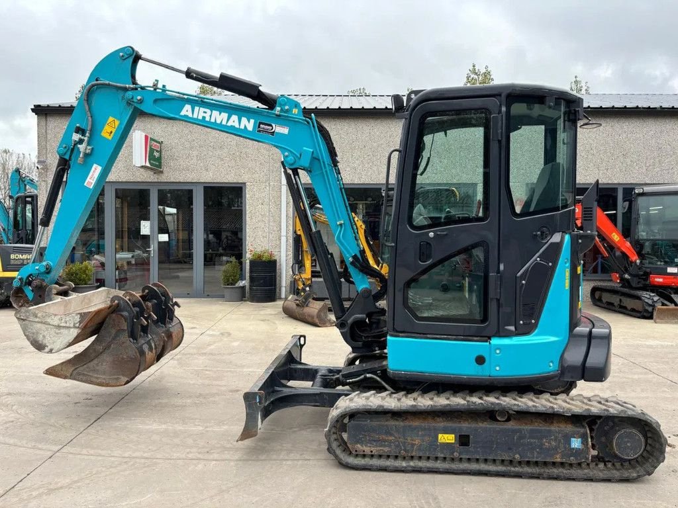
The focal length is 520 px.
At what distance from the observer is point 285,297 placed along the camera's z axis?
12727 mm

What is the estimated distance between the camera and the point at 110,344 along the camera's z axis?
183 inches

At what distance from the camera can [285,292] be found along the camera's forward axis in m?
12.8

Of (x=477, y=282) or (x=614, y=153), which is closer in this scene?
(x=477, y=282)

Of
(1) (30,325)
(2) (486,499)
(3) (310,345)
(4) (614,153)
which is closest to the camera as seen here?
(2) (486,499)

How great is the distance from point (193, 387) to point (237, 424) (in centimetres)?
129

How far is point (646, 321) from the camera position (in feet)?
33.5

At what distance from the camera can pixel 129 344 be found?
4617 mm

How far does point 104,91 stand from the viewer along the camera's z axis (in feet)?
15.7

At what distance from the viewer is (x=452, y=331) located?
3.66 metres

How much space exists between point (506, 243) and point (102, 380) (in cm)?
355

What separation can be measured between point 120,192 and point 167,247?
1.79 metres

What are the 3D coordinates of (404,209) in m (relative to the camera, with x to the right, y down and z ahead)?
(0.46, -0.31, 3.66)

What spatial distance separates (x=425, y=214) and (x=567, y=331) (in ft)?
4.24

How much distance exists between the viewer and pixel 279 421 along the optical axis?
15.6 ft

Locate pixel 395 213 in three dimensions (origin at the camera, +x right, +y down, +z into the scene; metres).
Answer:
(0.40, -0.28, 3.68)

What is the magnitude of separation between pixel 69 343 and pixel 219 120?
228 cm

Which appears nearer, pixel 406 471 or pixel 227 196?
pixel 406 471

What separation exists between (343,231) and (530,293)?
157cm

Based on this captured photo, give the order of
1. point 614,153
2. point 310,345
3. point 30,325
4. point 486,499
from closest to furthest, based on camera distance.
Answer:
point 486,499
point 30,325
point 310,345
point 614,153

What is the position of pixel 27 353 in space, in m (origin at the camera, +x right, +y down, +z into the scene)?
(-4.23, 1.35, 7.11)

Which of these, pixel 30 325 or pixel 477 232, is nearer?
pixel 477 232

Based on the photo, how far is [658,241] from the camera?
1075 cm
